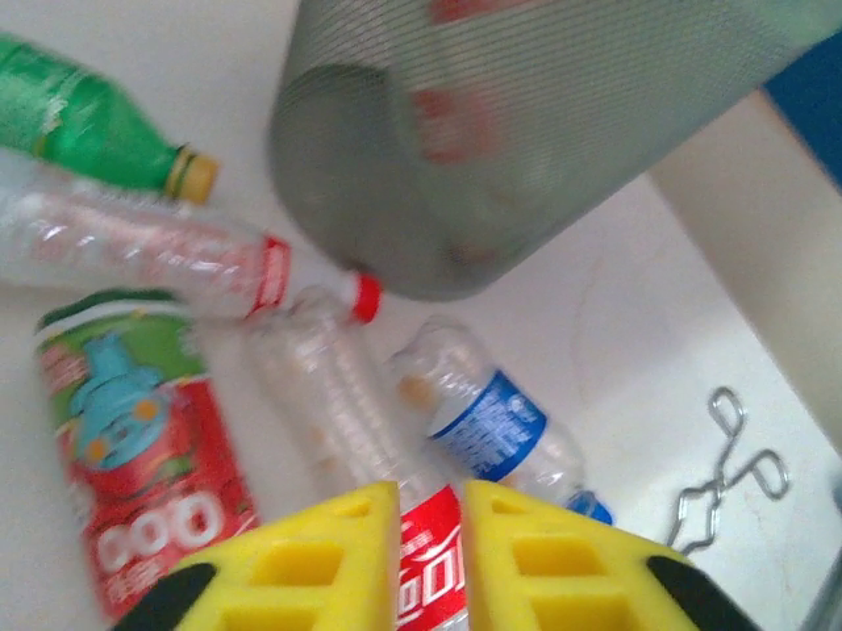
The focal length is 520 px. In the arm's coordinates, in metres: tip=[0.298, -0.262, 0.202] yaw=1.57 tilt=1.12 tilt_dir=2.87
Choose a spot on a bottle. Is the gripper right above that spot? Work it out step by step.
Bottle: at (66, 115)
Going straight down, the gripper lands at: (228, 600)
Offset right in the picture: about -0.124 m
Offset up in the picture: about 0.186 m
Picture right, in the arm's axes = (cos(yaw), sin(yaw)) = (cos(1.57), sin(1.57)) = (0.001, 1.000)
Picture up, in the arm's axes = (-sin(yaw), cos(yaw)) = (-1.000, 0.001)
Move = offset right * picture right + offset up * picture up = -0.124 * (0.001, 1.000) + 0.186 * (-1.000, 0.001) = (-0.186, -0.124) m
Goal = tip + move = (0.298, -0.262) + (-0.186, -0.124) = (0.112, -0.386) m
Distance to move = sqrt((-0.186)^2 + (-0.124)^2) = 0.224 m
Lined up (within 0.02 m)? 0.224 >= 0.02, so no
